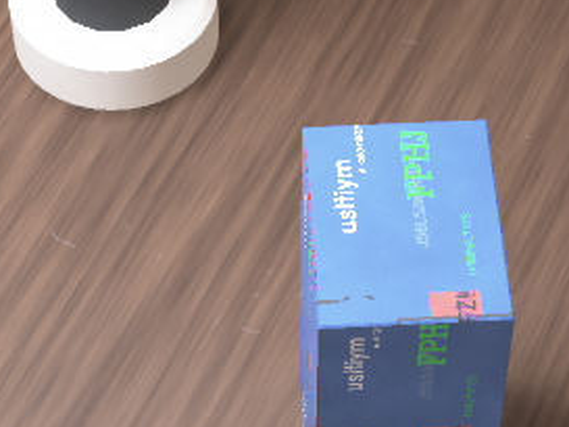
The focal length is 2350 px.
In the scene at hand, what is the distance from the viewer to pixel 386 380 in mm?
826

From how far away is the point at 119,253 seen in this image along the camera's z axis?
1.027 metres

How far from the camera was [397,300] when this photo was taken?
31.65 inches

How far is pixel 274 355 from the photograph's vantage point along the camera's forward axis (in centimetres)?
99.4

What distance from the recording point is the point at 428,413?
84.5 centimetres

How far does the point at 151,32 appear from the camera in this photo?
1.058 m

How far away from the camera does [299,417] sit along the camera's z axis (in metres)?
0.975

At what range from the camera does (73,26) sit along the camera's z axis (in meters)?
1.060
